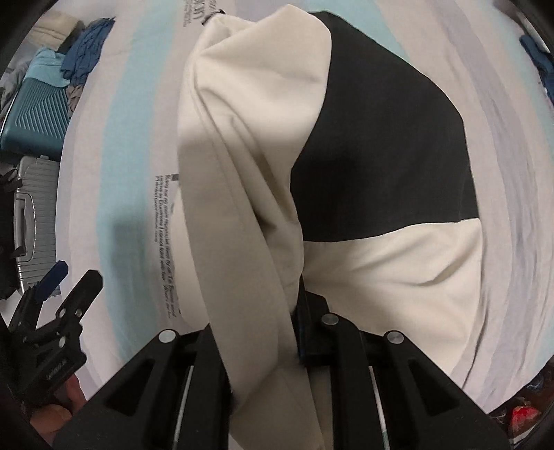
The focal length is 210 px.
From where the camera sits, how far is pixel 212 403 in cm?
4.0

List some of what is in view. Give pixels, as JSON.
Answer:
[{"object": "cream cloth", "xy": [242, 242]}, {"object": "grey suitcase", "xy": [31, 221]}, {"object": "black panel", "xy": [381, 155]}]
